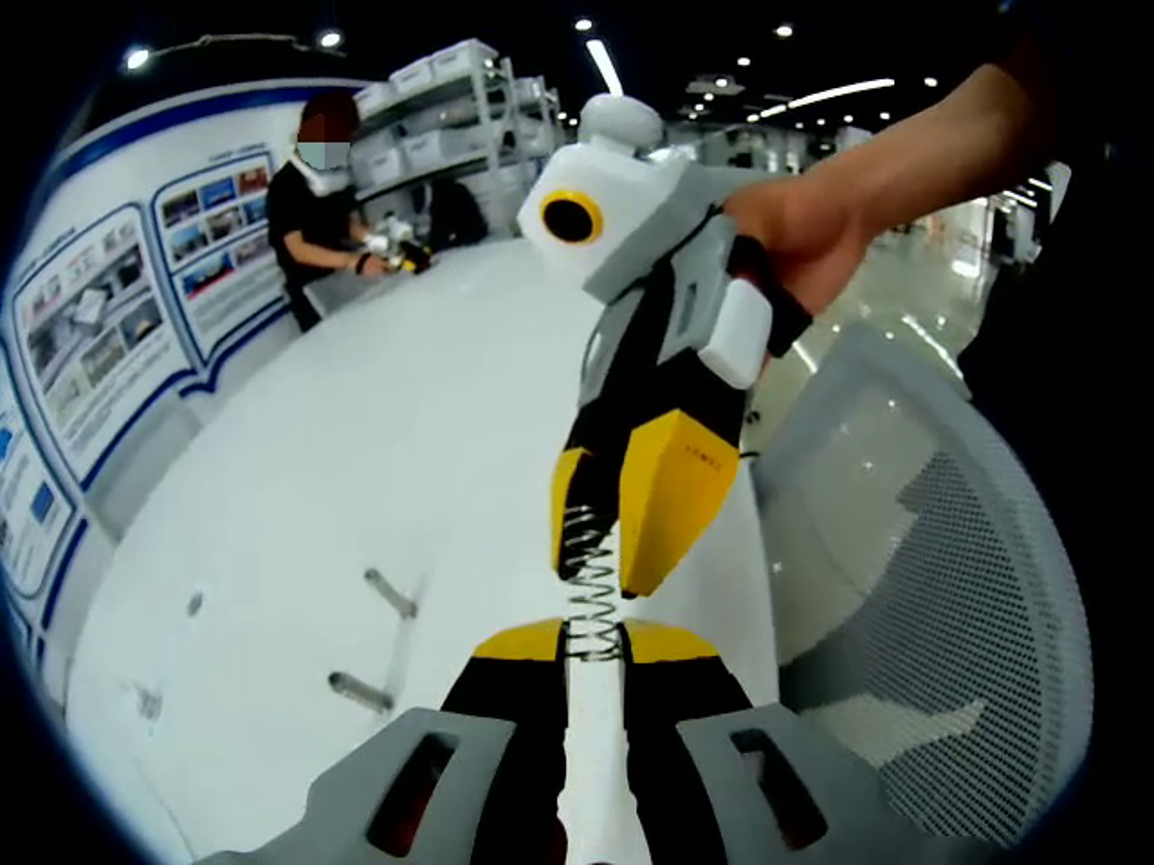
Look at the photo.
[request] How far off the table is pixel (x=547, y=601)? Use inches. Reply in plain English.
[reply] Its height is 0.0 inches.
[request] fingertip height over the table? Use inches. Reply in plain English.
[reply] I'd estimate 4.9 inches.
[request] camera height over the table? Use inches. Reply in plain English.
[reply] It's 9.6 inches up.
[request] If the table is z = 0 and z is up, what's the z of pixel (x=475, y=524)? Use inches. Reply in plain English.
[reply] Its height is 0.0 inches.
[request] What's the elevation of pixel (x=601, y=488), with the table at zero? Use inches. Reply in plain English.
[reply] Its height is 5.8 inches.
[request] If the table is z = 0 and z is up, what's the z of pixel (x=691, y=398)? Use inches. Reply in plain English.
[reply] It's 7.2 inches up.
